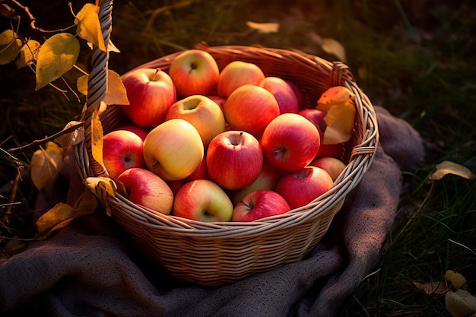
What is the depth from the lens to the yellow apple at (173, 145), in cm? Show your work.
Edges: (174, 118), (174, 180)
Physical span across the view: about 7.7 cm
Span in the image = 180 - 118 = 62 px
Focal length: about 870 px
Depth = focal length * physical span / span in the image = 870 * 7.7 / 62 = 108.0 cm
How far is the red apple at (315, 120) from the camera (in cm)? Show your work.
Edges: (299, 111), (322, 138)
Physical span across the view: about 5.0 cm
Span in the image = sqrt((322 - 299)^2 + (138 - 111)^2) = 35 px
Depth = focal length * physical span / span in the image = 870 * 5.0 / 35 = 124.3 cm
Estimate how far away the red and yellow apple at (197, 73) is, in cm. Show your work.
Edges: (168, 72), (219, 72)
Physical span across the view: about 7.1 cm
Span in the image = 219 - 168 = 51 px
Depth = focal length * physical span / span in the image = 870 * 7.1 / 51 = 121.1 cm
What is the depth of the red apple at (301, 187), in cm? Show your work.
Edges: (283, 198), (325, 171)
Physical span across the view: about 6.3 cm
Span in the image = sqrt((325 - 283)^2 + (198 - 171)^2) = 50 px
Depth = focal length * physical span / span in the image = 870 * 6.3 / 50 = 109.6 cm
